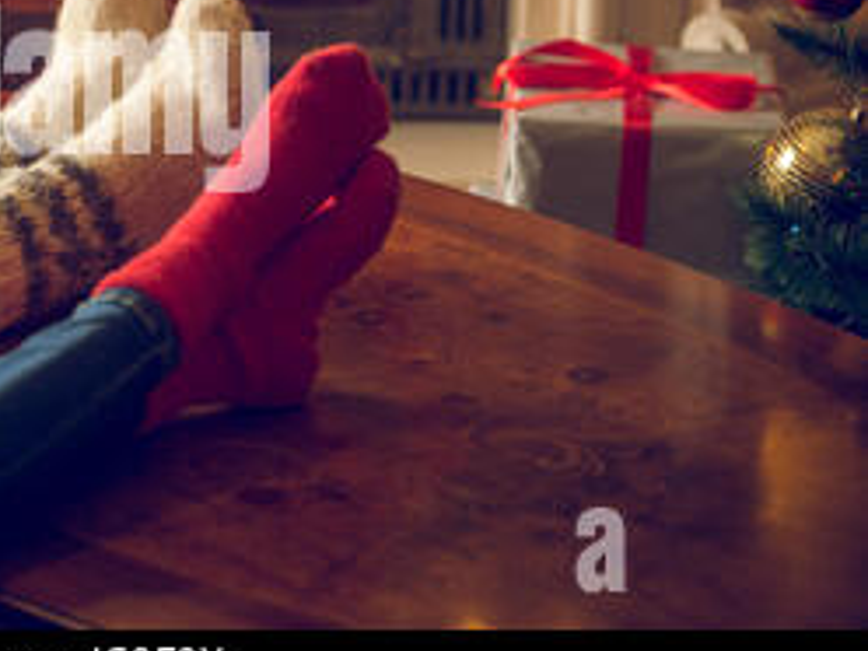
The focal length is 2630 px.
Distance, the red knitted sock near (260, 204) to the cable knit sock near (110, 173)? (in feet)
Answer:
0.6
